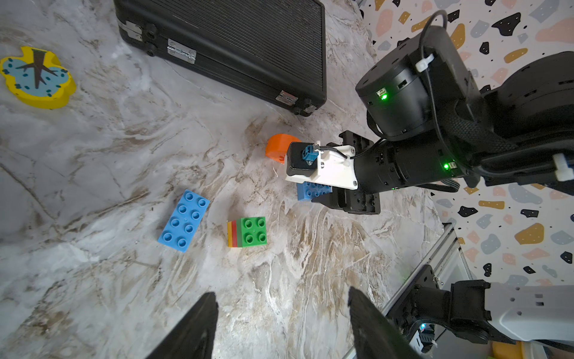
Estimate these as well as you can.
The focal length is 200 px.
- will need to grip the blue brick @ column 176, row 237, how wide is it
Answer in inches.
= 1.2
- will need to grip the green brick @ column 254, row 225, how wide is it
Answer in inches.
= 1.3
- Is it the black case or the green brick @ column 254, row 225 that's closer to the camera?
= green brick
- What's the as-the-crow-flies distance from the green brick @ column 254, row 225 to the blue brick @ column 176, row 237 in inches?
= 3.5
